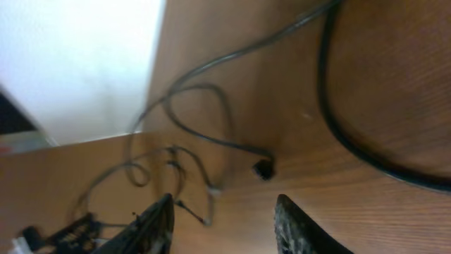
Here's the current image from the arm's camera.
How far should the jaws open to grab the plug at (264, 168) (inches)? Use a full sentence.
The breadth of the plug at (264, 168) is about 1.0 in.
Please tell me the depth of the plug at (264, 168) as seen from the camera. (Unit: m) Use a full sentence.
From the lens, the plug at (264, 168) is about 0.251 m away.
